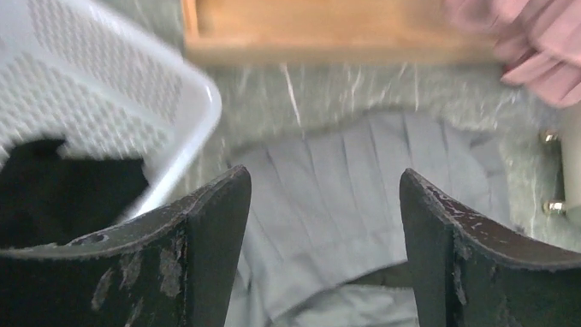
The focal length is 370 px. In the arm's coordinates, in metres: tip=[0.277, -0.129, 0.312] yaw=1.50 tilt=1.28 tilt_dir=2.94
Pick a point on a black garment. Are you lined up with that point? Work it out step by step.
Black garment: pixel (54, 198)
Where the gripper would land, going straight down: (232, 234)
Error right in the picture ≈ -0.160 m
Error up in the picture ≈ 0.019 m
Picture right, in the arm's axes = (cos(yaw), sin(yaw)) = (cos(1.50), sin(1.50)) = (0.071, 0.997)
Picture up, in the arm's axes = (-sin(yaw), cos(yaw)) = (-0.997, 0.071)
Move = error right × picture right + error up × picture up = -0.160 × (0.071, 0.997) + 0.019 × (-0.997, 0.071) = (-0.030, -0.158) m
Goal = tip + move = (0.277, -0.129) + (-0.030, -0.158) = (0.247, -0.287) m
Distance to move = √((-0.030)² + (-0.158)²) = 0.161 m
Lined up (within 0.02 m)? 0.161 ≥ 0.02, so no
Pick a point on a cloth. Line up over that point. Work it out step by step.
Cloth: pixel (323, 232)
Where the gripper would land, going straight down: (232, 234)
Error right in the picture ≈ 0.085 m
Error up in the picture ≈ 0.001 m
Picture right, in the arm's axes = (cos(yaw), sin(yaw)) = (cos(1.50), sin(1.50)) = (0.071, 0.997)
Picture up, in the arm's axes = (-sin(yaw), cos(yaw)) = (-0.997, 0.071)
Move = error right × picture right + error up × picture up = 0.085 × (0.071, 0.997) + 0.001 × (-0.997, 0.071) = (0.005, 0.085) m
Goal = tip + move = (0.277, -0.129) + (0.005, 0.085) = (0.282, -0.044) m
Distance to move = √(0.005² + 0.085²) = 0.085 m
Already lined up (within 0.02 m)? 0.085 ≥ 0.02, so no
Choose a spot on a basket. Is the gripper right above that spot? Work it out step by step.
Basket: pixel (82, 80)
Where the gripper would land, going straight down: (232, 234)
Error right in the picture ≈ -0.180 m
Error up in the picture ≈ 0.157 m
Picture right, in the arm's axes = (cos(yaw), sin(yaw)) = (cos(1.50), sin(1.50)) = (0.071, 0.997)
Picture up, in the arm's axes = (-sin(yaw), cos(yaw)) = (-0.997, 0.071)
Move = error right × picture right + error up × picture up = -0.180 × (0.071, 0.997) + 0.157 × (-0.997, 0.071) = (-0.169, -0.168) m
Goal = tip + move = (0.277, -0.129) + (-0.169, -0.168) = (0.108, -0.297) m
Distance to move = √((-0.169)² + (-0.168)²) = 0.238 m
Lined up (within 0.02 m)? 0.238 ≥ 0.02, so no
